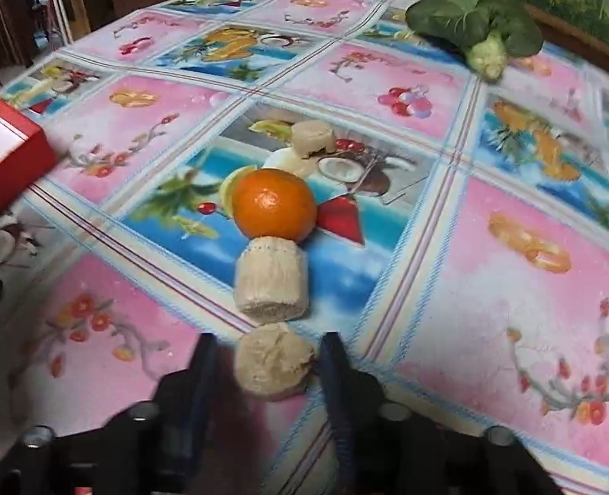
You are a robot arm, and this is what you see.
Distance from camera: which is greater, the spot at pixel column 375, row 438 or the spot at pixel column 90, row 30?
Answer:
Probably the spot at pixel column 90, row 30.
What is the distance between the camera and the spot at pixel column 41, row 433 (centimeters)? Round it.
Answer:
It's about 6 centimeters away.
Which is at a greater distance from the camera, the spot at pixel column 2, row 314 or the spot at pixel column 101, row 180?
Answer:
The spot at pixel column 101, row 180 is more distant.
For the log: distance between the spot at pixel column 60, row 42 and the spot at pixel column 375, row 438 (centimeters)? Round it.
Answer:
The distance is about 250 centimeters.
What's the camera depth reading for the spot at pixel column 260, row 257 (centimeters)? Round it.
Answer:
The camera is 13 centimeters from the spot at pixel column 260, row 257.
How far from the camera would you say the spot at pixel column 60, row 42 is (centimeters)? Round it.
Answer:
Depth: 158 centimeters.
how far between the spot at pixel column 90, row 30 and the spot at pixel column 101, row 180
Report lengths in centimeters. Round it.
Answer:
Somewhere around 215 centimeters.
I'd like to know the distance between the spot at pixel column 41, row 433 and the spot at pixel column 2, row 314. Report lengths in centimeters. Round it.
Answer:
I'd say 11 centimeters.
